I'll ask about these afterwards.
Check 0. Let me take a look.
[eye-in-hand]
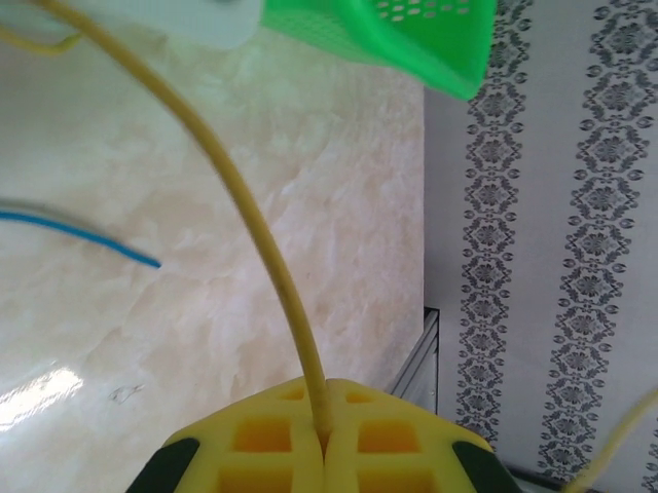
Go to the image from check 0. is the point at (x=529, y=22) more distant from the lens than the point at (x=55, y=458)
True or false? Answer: True
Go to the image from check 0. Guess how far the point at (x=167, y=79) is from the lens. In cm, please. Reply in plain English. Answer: Somewhere near 17.9 cm.
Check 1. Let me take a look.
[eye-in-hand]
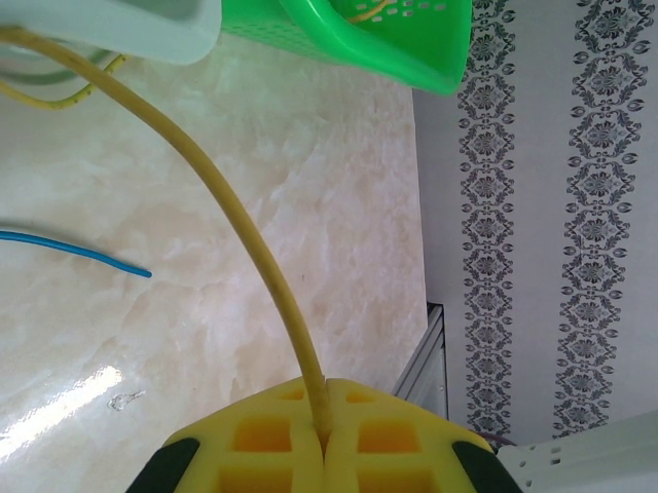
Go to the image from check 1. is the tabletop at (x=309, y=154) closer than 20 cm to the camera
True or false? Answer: False
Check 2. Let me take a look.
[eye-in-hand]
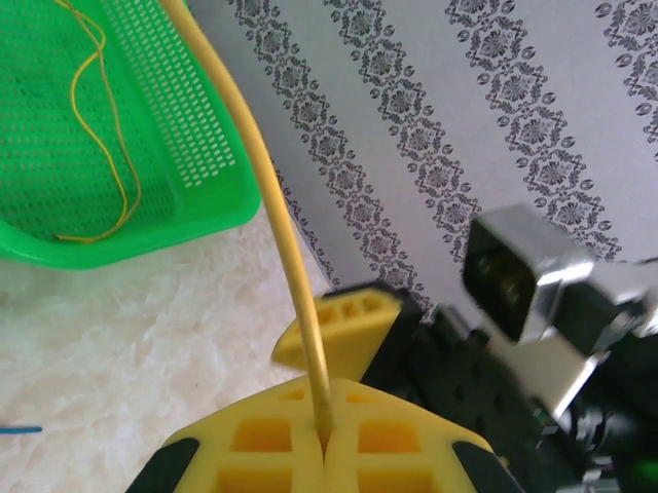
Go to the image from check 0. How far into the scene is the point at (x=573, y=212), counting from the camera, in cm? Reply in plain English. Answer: 51.7 cm from the camera.
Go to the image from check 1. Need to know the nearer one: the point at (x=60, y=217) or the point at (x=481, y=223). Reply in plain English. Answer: The point at (x=60, y=217), by the look of it.
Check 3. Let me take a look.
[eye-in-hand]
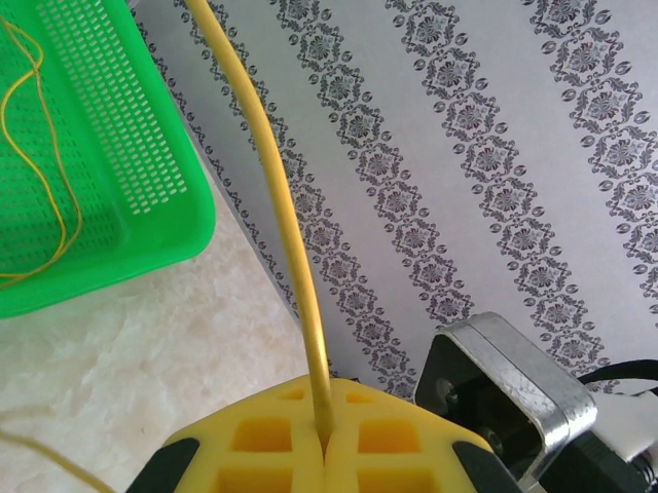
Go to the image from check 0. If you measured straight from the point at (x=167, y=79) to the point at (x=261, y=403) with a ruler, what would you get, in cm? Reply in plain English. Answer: Approximately 15.7 cm.
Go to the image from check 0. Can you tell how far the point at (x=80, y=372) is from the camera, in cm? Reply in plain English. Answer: It's about 15.9 cm away.
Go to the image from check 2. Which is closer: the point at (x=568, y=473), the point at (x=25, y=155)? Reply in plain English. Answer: Looks like the point at (x=568, y=473).
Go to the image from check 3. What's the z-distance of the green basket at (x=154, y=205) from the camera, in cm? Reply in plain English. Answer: Close to 41.0 cm.
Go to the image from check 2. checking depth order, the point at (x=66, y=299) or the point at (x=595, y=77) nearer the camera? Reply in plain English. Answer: The closer one is the point at (x=66, y=299).
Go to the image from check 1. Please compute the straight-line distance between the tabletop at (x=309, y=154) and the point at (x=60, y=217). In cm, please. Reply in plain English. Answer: Best guess: 18.4 cm.
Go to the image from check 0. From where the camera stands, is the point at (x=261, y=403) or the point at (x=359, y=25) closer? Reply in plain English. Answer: That would be the point at (x=261, y=403).
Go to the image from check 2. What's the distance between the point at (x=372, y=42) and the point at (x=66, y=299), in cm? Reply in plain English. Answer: Around 48.5 cm.
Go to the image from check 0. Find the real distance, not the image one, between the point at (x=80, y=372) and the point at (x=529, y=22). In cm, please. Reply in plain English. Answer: I'd say 56.6 cm.
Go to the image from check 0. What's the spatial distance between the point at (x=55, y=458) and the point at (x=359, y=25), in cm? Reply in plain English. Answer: Around 19.2 cm.
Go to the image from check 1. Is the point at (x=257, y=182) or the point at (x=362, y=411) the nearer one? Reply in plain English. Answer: The point at (x=362, y=411) is in front.
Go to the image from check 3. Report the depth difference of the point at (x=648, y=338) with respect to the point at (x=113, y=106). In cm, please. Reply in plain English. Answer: The point at (x=648, y=338) sits 12.3 cm further back.
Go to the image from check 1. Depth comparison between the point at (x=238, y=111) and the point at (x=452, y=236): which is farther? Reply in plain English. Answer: The farther one is the point at (x=452, y=236).
